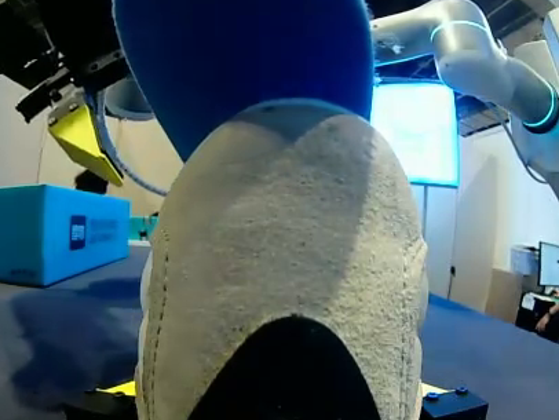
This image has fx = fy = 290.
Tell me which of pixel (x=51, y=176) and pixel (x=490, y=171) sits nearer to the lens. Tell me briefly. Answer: Between pixel (x=490, y=171) and pixel (x=51, y=176), the nearer to the camera turns out to be pixel (x=51, y=176).
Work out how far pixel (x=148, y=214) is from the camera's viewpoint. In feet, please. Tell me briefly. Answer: The estimated depth of pixel (x=148, y=214) from the camera is 8.0 ft.
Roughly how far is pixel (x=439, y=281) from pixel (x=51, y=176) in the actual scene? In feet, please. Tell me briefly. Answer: The straight-line distance between pixel (x=439, y=281) and pixel (x=51, y=176) is 11.6 ft.
